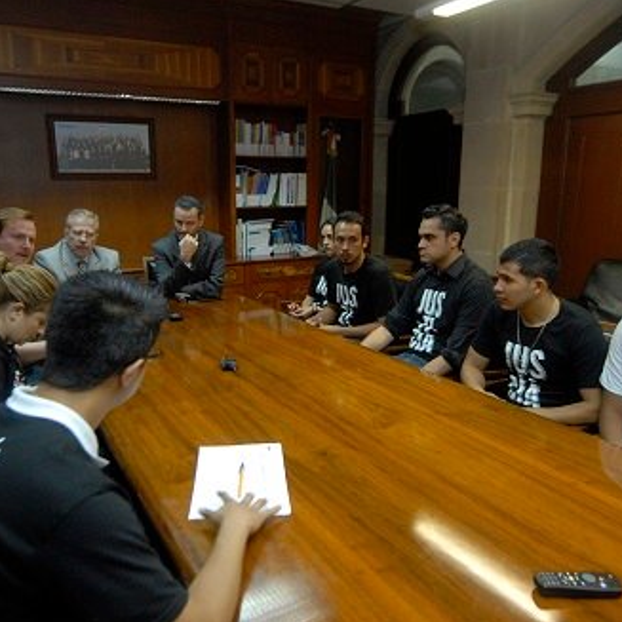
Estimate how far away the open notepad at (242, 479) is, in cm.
127.2
